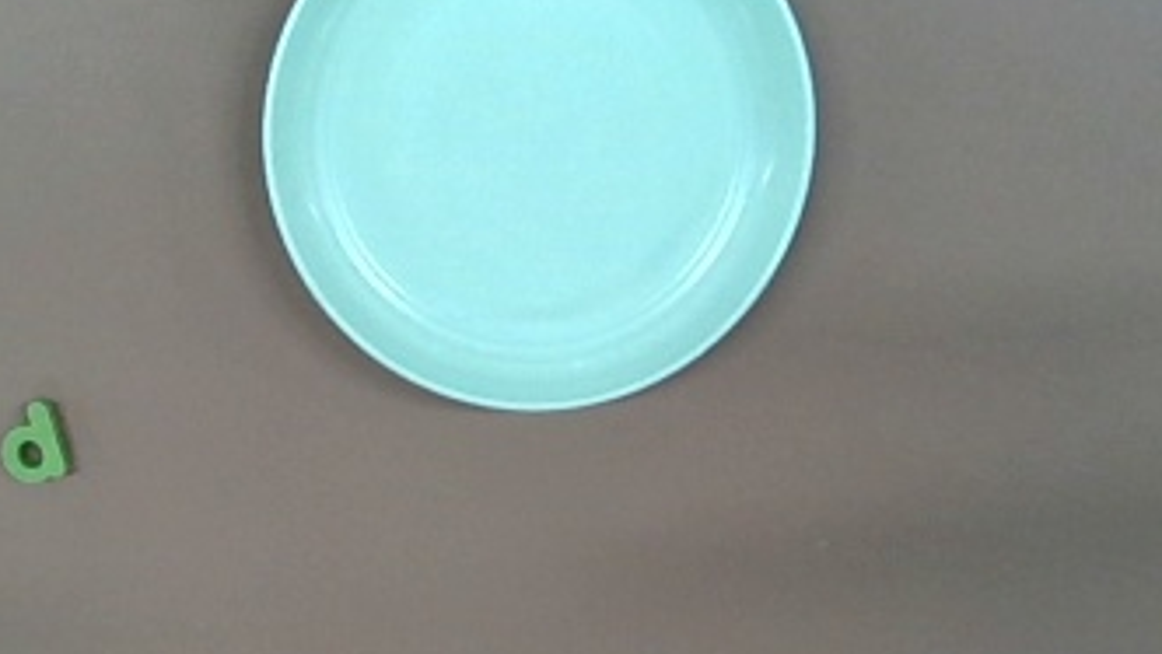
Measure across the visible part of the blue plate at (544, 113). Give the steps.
Actual span ≈ 19.8 cm
Edge pixels: (264, 129), (813, 129)
Span in pixels = 813 − 264 = 549 px
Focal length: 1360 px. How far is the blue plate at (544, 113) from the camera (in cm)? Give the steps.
Depth = focal length × actual span ÷ span in pixels = 1360 × 19.8 ÷ 549 = 49.0 cm
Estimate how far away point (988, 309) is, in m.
0.533
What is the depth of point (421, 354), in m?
0.521
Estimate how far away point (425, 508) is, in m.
0.560
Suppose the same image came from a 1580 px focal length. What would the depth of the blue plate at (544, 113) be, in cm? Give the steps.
Depth = focal length × actual span ÷ span in pixels = 1580 × 19.8 ÷ 549 = 57.0 cm
